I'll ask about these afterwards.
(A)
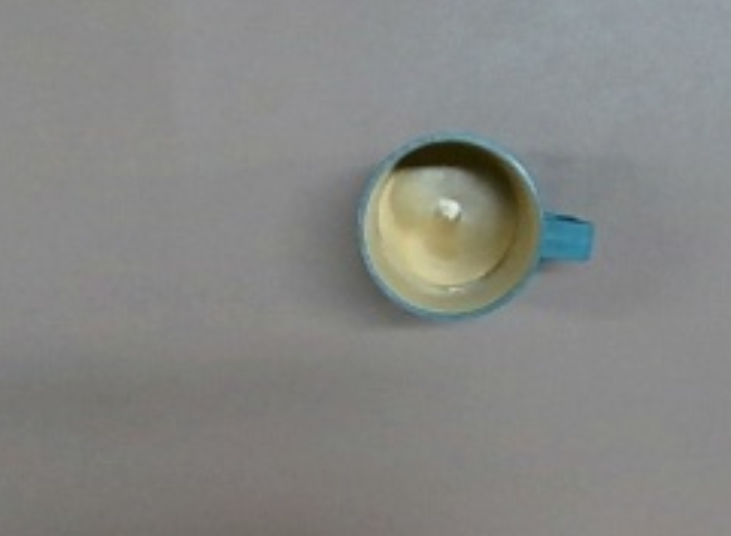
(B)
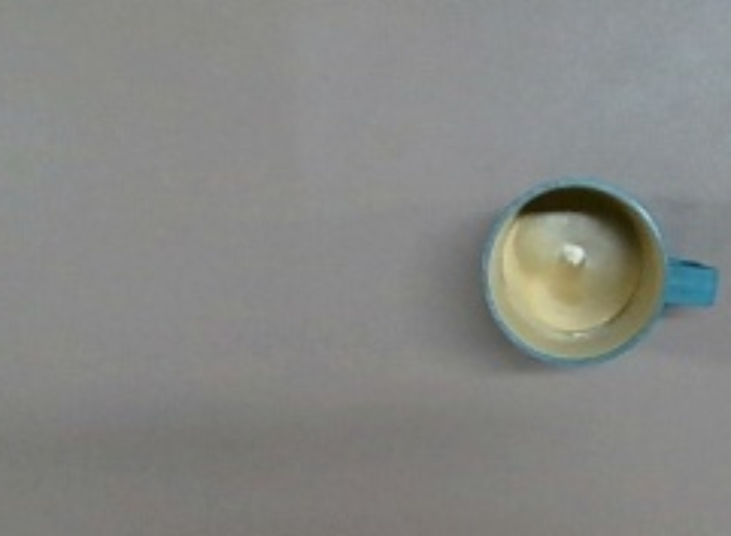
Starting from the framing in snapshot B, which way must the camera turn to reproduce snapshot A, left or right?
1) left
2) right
2

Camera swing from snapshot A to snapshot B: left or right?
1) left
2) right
1

